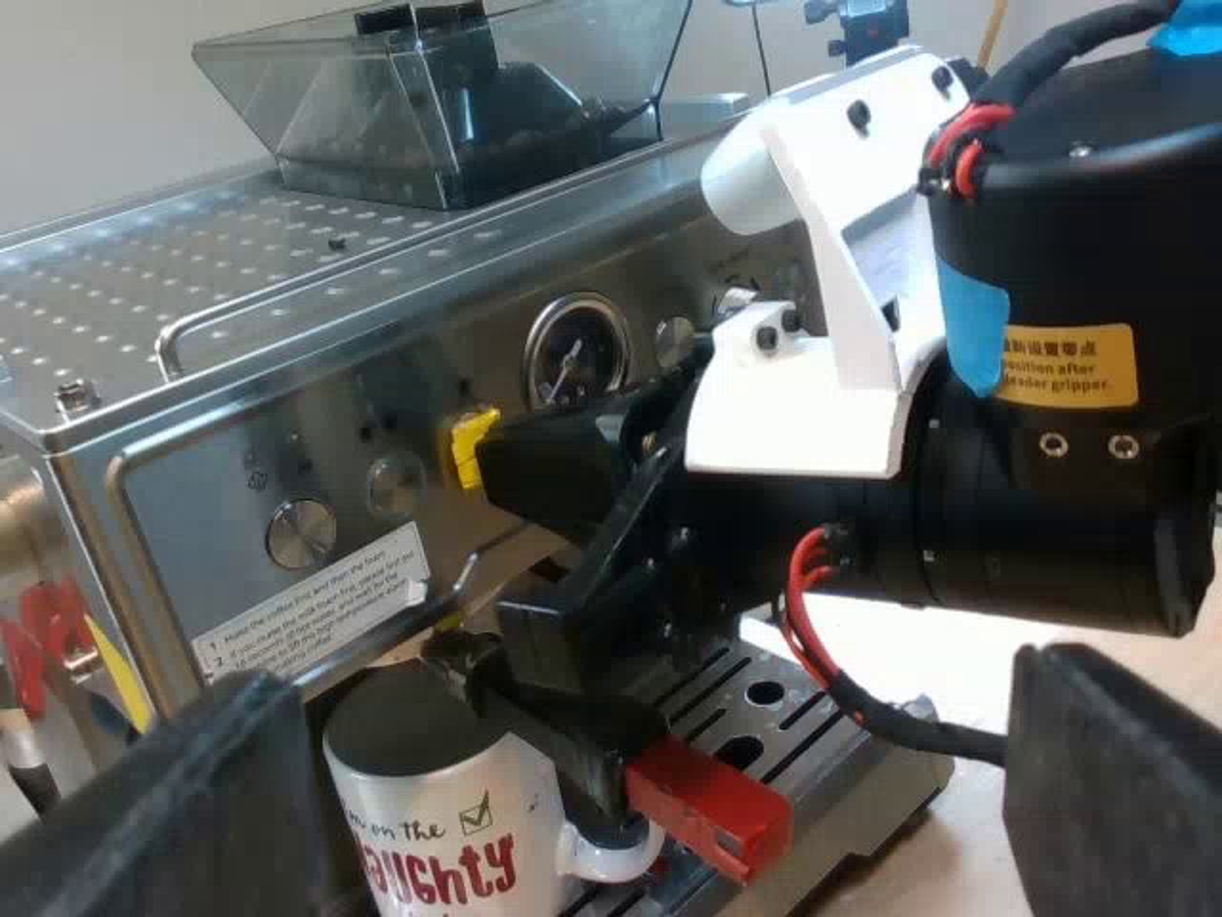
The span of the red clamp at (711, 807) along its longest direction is 0.048 m.
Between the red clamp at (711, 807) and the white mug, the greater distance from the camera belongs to the white mug.
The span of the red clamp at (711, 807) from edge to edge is 0.024 m.
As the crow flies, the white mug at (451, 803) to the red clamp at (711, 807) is 0.134 m.
